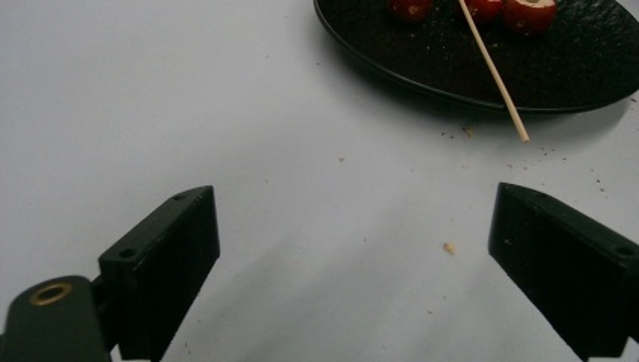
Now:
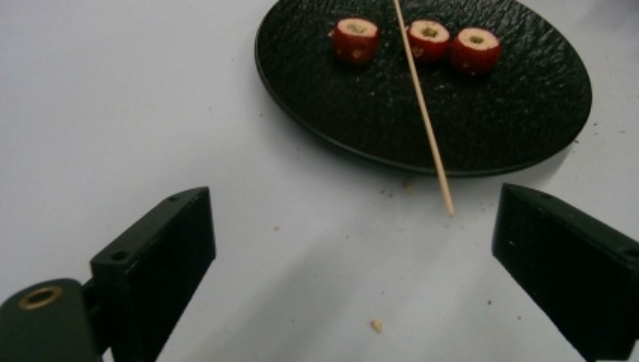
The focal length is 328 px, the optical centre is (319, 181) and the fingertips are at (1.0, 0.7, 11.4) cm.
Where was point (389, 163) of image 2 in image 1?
[457, 97]
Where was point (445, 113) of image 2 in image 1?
[502, 67]
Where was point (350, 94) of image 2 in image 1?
[406, 46]
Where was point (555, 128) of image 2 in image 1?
[618, 78]
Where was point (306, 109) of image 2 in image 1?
[367, 52]
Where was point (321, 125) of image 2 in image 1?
[384, 64]
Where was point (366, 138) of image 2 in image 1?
[429, 79]
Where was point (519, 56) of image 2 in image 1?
[571, 21]
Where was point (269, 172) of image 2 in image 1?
[329, 112]
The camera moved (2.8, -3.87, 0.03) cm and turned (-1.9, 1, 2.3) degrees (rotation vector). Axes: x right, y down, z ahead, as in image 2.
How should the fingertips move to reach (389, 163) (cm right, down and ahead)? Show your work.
Same point in image 1: (457, 97)
Lens distortion: small
With the camera's turn undone = (457, 97) rotated by (1.9, -1, -2.3) degrees = (448, 81)
Parallax in y = 81 - 163 = -82 px
Pixels from centre = 81 - 181 = -100 px
Depth = (focal length × move down - pixels from centre × move ahead) / parallax = (328 × (-3.87) - (-100) × 0.03) / (-82) = (-1269.36 - (-3)) / (-82) = -1266.36 / (-82) = 15.4 cm
Right of the camera = (x - centre x) × depth / focal length = (389 - 319) × 15.4 / 328 = 3.3 cm
Down from the camera = (y - centre y) × depth / focal length = (163 - 181) × 15.4 / 328 = -0.8 cm
Offset = (right, down, depth) - fingertips = (3.3, -0.8, 15.4) - (1.0, 0.7, 11.4) = (2.3, -1.5, 4.0) cm
Between the fingers? no
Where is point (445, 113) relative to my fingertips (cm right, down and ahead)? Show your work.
Same point in image 1: (502, 67)
Lens distortion: small
With the camera's turn undone = (502, 67) rotated by (1.9, -1, -2.3) degrees = (492, 49)
Parallax in y = 49 - 113 = -64 px
Pixels from centre = 49 - 181 = -132 px
Depth = (focal length × move down - pixels from centre × move ahead) / parallax = (328 × (-3.87) - (-132) × 0.03) / (-64) = (-1269.36 - (-3.96)) / (-64) = -1265.4 / (-64) = 19.8 cm
Right of the camera = (x - centre x) × depth / focal length = (445 - 319) × 19.8 / 328 = 7.6 cm
Down from the camera = (y - centre y) × depth / focal length = (113 - 181) × 19.8 / 328 = -4.1 cm
Offset = (right, down, depth) - fingertips = (7.6, -4.1, 19.8) - (1.0, 0.7, 11.4) = (6.6, -4.8, 8.4) cm
Between the fingers? no
